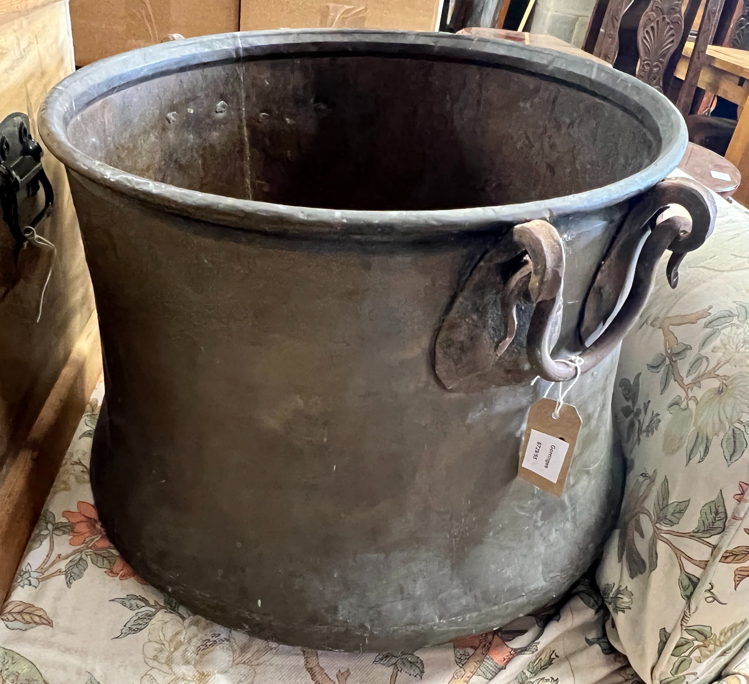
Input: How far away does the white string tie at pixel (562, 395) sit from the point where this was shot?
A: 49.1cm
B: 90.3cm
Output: B: 90.3cm
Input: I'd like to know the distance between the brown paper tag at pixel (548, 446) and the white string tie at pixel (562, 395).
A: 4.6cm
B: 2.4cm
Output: A: 4.6cm
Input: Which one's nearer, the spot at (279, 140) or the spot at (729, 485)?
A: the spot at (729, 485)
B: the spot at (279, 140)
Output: A: the spot at (729, 485)
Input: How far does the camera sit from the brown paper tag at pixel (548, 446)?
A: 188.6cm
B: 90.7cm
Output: B: 90.7cm
